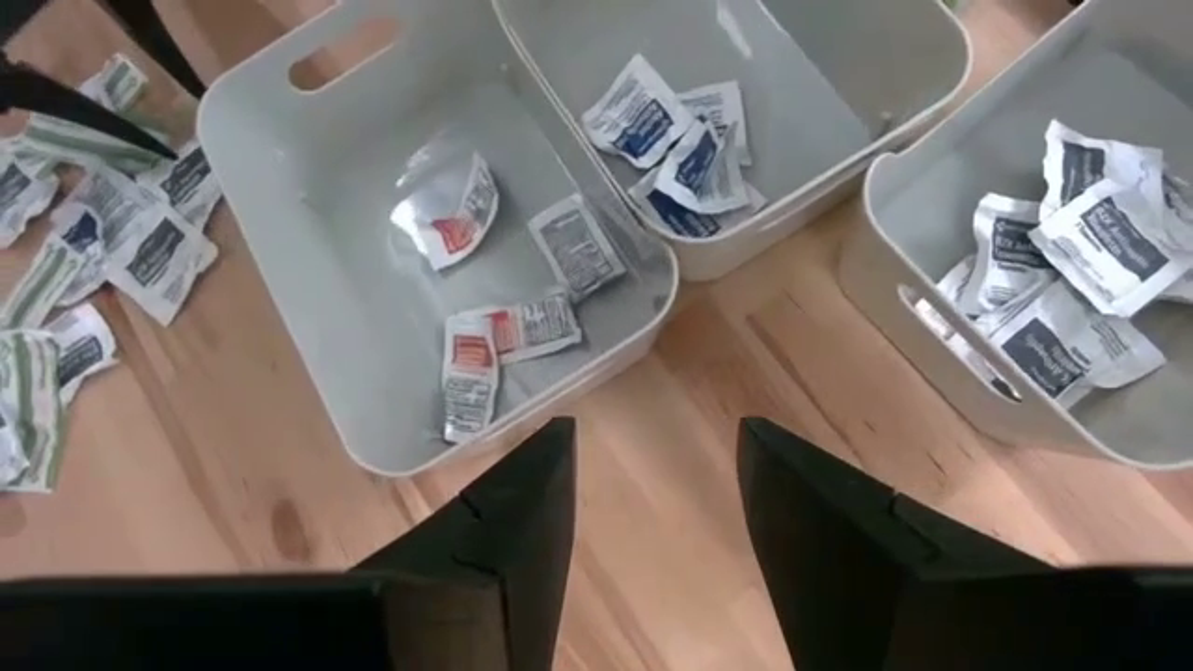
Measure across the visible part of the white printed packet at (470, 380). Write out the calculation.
Actual size ~ 2.8 cm
Opposite edges: (442, 380), (498, 380)
Apparent size = 498 - 442 = 56 px
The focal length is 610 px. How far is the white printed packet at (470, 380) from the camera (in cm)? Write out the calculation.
Depth = focal length * actual size / apparent size = 610 * 2.8 / 56 = 30.5 cm
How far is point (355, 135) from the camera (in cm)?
31.4
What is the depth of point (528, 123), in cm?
31.9
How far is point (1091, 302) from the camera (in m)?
0.24
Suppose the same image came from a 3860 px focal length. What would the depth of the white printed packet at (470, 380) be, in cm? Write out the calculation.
Depth = focal length * actual size / apparent size = 3860 * 2.8 / 56 = 193.0 cm
